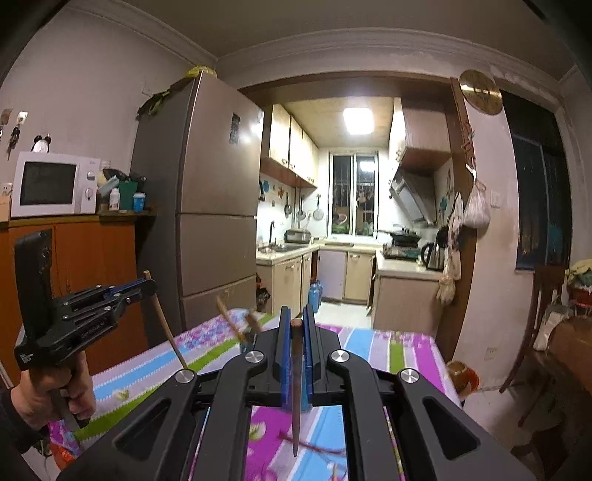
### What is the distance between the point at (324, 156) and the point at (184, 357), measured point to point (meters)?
~3.501 meters

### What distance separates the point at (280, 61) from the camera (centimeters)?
~128.3 centimeters

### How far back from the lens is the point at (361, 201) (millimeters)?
~3405 millimeters

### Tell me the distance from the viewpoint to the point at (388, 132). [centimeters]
~248.0 centimeters

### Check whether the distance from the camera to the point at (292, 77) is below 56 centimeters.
no

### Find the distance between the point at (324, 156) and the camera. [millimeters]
~3400 millimeters

